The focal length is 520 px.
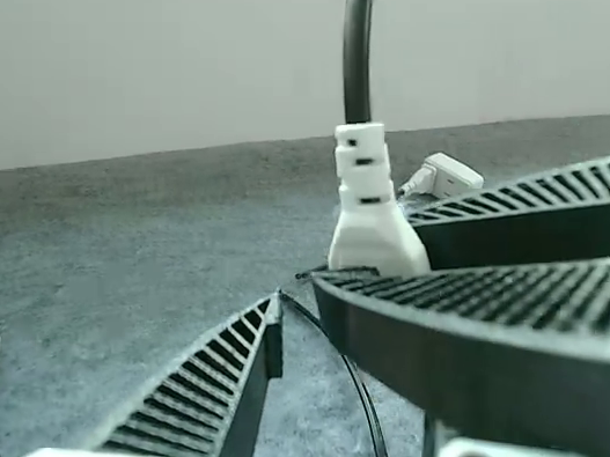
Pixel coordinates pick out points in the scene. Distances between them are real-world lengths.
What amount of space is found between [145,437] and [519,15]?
1.742 feet

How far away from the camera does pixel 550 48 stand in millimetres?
535

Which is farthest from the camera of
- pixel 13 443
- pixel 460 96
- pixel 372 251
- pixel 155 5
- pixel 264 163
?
pixel 460 96

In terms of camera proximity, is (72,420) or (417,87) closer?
(72,420)

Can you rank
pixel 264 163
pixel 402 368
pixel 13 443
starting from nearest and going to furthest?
pixel 402 368 < pixel 13 443 < pixel 264 163

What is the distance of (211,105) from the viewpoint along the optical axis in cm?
44.8

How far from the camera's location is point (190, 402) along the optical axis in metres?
0.09

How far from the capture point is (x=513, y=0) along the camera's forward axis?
1.601 feet

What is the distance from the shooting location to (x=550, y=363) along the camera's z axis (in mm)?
72

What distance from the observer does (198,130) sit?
0.46 m

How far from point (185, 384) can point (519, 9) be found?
20.24 inches

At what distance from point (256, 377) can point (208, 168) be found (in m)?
0.34

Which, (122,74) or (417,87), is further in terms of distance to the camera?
(417,87)

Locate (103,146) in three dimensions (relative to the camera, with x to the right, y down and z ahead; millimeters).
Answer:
(-167, -68, 437)

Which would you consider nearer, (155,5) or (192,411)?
(192,411)

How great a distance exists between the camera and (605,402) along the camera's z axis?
0.07 metres

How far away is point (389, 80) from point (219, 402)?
1.460ft

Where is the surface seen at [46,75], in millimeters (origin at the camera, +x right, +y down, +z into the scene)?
(-191, -113, 391)

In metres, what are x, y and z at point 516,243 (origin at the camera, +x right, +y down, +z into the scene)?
(0.047, 0.003, 0.115)

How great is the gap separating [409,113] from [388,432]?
36.3 cm

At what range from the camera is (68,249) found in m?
0.33

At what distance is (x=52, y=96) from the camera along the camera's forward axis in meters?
0.40
